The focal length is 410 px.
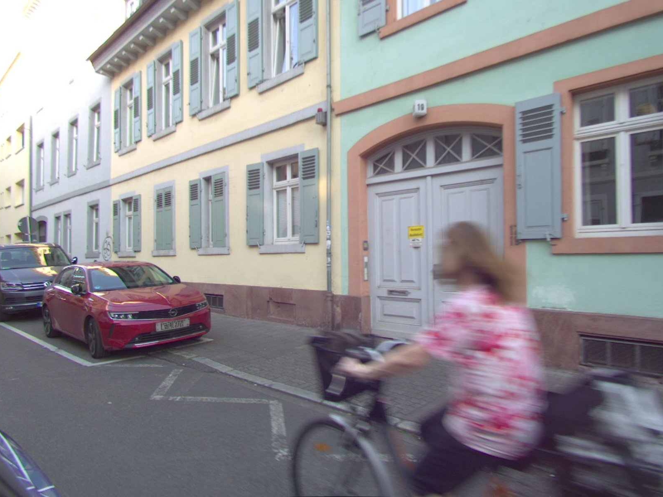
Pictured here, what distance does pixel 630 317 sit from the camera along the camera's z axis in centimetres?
452

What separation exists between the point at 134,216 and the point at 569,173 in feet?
41.5

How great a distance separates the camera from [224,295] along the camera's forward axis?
32.6ft

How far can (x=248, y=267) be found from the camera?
9356 millimetres

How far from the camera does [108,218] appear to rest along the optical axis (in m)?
15.3

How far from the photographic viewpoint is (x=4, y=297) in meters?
10.2

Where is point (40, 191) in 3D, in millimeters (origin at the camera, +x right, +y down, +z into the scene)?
(-14868, -2859, 21469)

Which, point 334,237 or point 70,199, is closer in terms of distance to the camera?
point 334,237

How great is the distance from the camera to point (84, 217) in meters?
17.0

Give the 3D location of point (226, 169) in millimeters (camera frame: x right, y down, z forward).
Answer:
(-2536, -1845, 10014)

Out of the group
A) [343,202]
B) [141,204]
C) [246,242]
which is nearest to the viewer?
[343,202]

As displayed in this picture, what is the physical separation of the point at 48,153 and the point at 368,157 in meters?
20.4

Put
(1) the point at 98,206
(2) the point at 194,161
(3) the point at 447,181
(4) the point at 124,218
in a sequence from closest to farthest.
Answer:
(3) the point at 447,181 < (2) the point at 194,161 < (4) the point at 124,218 < (1) the point at 98,206

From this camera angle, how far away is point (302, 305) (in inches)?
319

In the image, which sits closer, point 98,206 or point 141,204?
point 141,204

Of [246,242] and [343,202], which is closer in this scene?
[343,202]

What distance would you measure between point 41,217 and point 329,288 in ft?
67.4

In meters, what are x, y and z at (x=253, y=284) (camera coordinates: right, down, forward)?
(-1.73, 0.78, 9.21)

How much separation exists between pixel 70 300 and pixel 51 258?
659 cm

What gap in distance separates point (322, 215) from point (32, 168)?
22.2 metres

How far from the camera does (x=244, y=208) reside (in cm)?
951

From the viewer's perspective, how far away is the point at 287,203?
8.95 metres

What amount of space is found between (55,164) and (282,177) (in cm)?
1678
